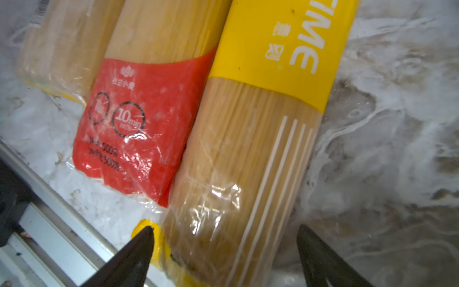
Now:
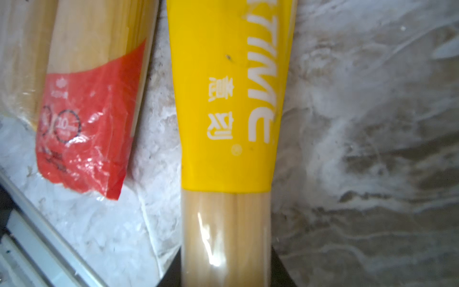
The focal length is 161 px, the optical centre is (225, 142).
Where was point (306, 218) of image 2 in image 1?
[399, 214]
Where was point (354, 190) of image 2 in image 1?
[446, 188]
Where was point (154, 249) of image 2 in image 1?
hidden
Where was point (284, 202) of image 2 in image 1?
[377, 199]
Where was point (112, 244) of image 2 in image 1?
hidden
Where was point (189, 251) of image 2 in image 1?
moved
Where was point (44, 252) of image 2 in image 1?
[73, 254]
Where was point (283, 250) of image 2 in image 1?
[376, 246]
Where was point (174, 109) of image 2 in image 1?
hidden
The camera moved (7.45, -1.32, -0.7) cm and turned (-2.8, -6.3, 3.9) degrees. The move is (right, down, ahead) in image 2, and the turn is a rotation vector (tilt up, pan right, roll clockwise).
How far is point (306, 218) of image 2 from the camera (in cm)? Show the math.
Match in image 1: (399, 214)
Lens distortion: small
With the camera's turn undone = (399, 214) rotated by (2.8, 6.3, -3.9) degrees = (443, 200)
Shift in x = 443 − 306 = 137 px
Pixels from centre = 443 − 225 = 218 px
Depth = (focal length × move right − pixels from centre × move ahead) / shift = (161 × 7.45 − 218 × (-0.7)) / 137 = (1199.45 − (-152.6)) / 137 = 1352.05 / 137 = 9.9 cm
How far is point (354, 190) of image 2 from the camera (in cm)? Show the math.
Match in image 1: (446, 188)
Lens distortion: small
With the camera's turn undone = (446, 188) rotated by (2.8, 6.3, -3.9) degrees = (506, 169)
Shift in x = 506 − 354 = 152 px
Pixels from centre = 506 − 225 = 281 px
Depth = (focal length × move right − pixels from centre × move ahead) / shift = (161 × 7.45 − 281 × (-0.7)) / 152 = (1199.45 − (-196.7)) / 152 = 1396.15 / 152 = 9.2 cm
